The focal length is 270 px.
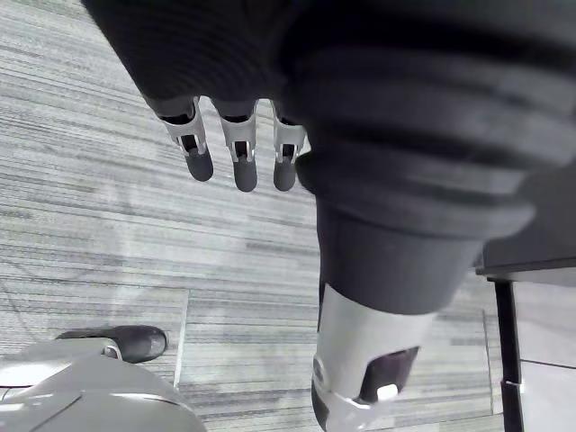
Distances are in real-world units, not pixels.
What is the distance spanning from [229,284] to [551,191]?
0.668m

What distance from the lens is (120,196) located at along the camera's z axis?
0.573 metres

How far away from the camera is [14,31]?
1.803 ft

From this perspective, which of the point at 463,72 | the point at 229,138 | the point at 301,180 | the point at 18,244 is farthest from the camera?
the point at 18,244

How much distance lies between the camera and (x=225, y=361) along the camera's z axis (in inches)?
23.63

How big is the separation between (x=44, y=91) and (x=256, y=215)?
1.677 feet

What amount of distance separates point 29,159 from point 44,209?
0.103 m

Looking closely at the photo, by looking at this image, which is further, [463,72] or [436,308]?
[436,308]

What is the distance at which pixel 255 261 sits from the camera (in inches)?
26.39

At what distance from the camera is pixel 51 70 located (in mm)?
566

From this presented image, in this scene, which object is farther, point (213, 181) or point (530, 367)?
point (530, 367)

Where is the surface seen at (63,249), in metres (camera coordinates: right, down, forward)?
(-0.443, 0.046, 0.515)

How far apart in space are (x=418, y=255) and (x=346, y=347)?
0.040 metres

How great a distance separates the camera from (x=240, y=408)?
1.960 ft

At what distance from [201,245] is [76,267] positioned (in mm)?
231

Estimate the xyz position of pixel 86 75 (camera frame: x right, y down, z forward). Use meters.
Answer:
(-0.462, -0.332, 0.594)

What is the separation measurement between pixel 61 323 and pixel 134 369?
1.244 ft

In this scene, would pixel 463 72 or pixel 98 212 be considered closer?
pixel 463 72

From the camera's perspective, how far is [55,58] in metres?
0.574

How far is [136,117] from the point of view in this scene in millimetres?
619

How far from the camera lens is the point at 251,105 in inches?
4.92

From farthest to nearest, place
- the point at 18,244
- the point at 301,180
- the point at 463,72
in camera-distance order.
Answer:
1. the point at 18,244
2. the point at 301,180
3. the point at 463,72

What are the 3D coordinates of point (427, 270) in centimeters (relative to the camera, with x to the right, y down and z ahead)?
(3.1, 1.1, 6.4)
